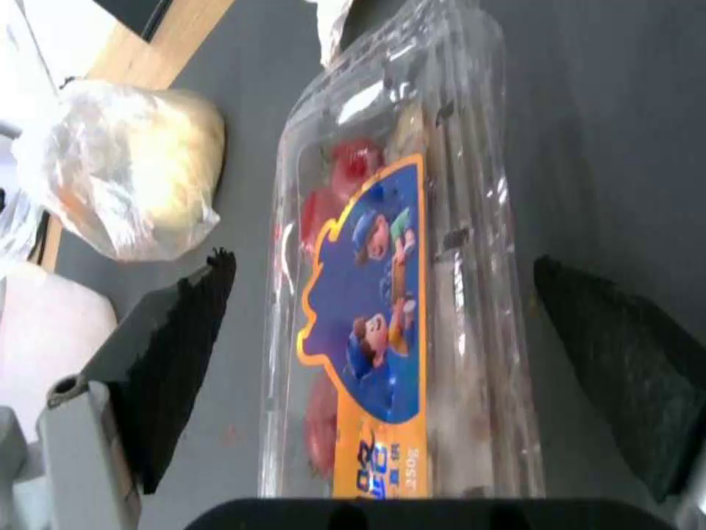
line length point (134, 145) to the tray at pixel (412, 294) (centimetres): 20.8
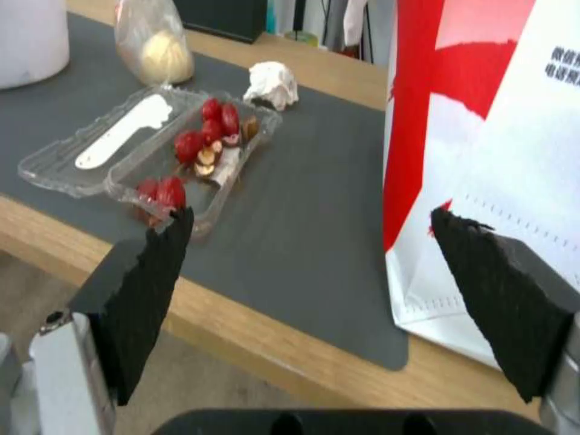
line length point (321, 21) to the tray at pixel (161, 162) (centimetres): 172.5
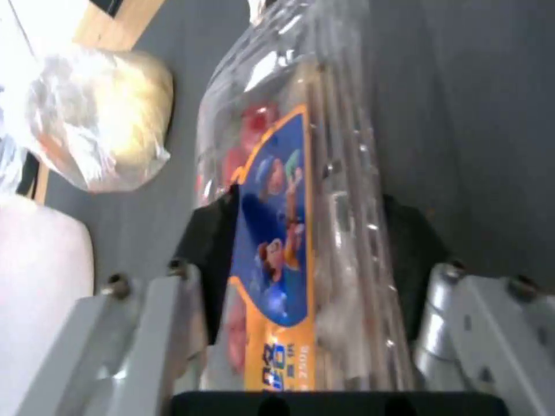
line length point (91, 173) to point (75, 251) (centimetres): 10.5
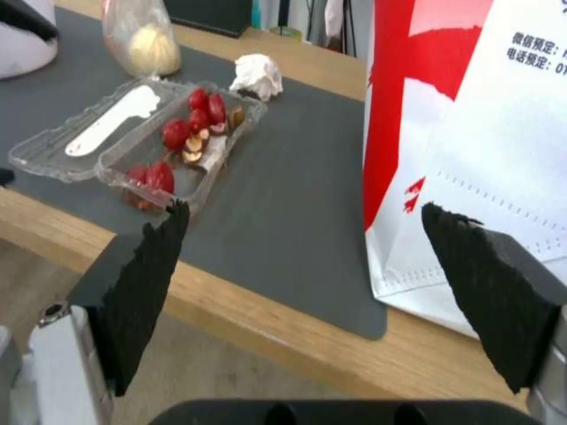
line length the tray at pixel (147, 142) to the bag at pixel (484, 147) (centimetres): 31.1
